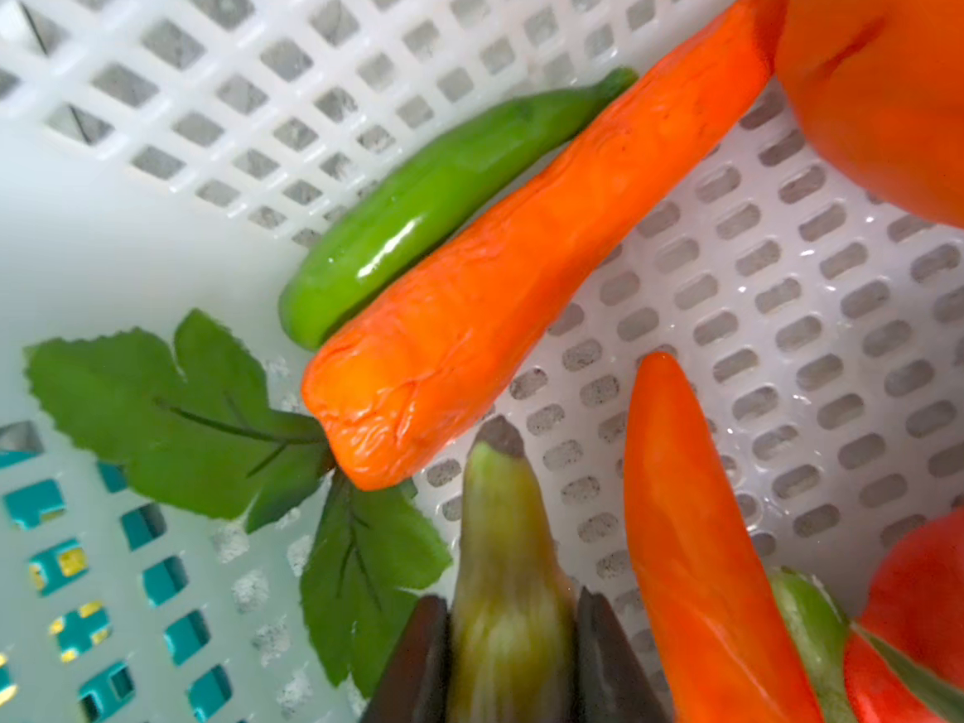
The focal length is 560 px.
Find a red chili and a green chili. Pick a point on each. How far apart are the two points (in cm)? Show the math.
Red chili: pixel (706, 591), depth ≈ 10.7 cm
Green chili: pixel (439, 195), depth ≈ 12.3 cm
Offset in the image plane ≈ 9.1 cm
Depth offset = 12.3 − 10.7 = 1.6 cm
Straight-line distance = √(offset in the image plane² + depth offset²) = √(9.1² + 1.6²) = 9.2 cm
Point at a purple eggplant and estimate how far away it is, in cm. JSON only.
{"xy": [509, 572], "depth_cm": 8.0}
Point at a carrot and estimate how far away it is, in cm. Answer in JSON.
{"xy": [542, 248], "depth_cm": 11.5}
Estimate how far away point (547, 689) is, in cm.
7.0
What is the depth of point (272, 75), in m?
0.097
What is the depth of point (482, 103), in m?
0.123
